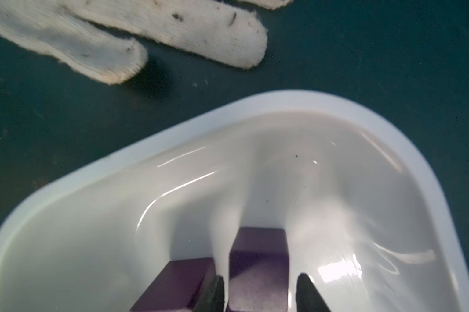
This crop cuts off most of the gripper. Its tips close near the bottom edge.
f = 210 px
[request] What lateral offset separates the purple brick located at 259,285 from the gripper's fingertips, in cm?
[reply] Right by 0.1 centimetres
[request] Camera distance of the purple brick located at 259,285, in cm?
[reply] 9.9 centimetres
